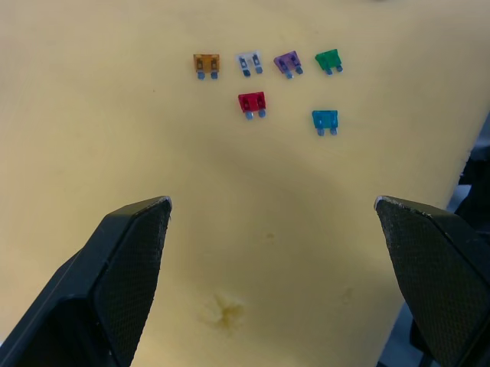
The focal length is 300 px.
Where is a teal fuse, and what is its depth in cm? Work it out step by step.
Pixel: (324, 118)
Opposite edges: (314, 123), (338, 122)
Size in the image = sqrt((338 - 314)^2 + (123 - 122)^2) = 24 px
Physical size: about 1.7 cm
Distance from the camera = focal length * physical size / size in the image = 300 * 1.7 / 24 = 21.2 cm
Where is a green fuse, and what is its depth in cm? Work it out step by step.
Pixel: (329, 60)
Opposite edges: (326, 52), (332, 73)
Size in the image = sqrt((332 - 326)^2 + (73 - 52)^2) = 22 px
Physical size: about 1.7 cm
Distance from the camera = focal length * physical size / size in the image = 300 * 1.7 / 22 = 23.2 cm
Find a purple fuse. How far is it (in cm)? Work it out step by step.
Pixel: (288, 61)
Opposite edges: (284, 54), (293, 77)
Size in the image = sqrt((293 - 284)^2 + (77 - 54)^2) = 25 px
Physical size: about 1.9 cm
Distance from the camera = focal length * physical size / size in the image = 300 * 1.9 / 25 = 22.8 cm
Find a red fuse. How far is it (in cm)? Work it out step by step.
Pixel: (253, 102)
Opposite edges: (241, 107), (264, 103)
Size in the image = sqrt((264 - 241)^2 + (107 - 103)^2) = 23 px
Physical size: about 1.7 cm
Distance from the camera = focal length * physical size / size in the image = 300 * 1.7 / 23 = 22.2 cm
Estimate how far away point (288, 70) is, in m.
0.23
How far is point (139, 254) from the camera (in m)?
0.07
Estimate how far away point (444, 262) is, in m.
0.07
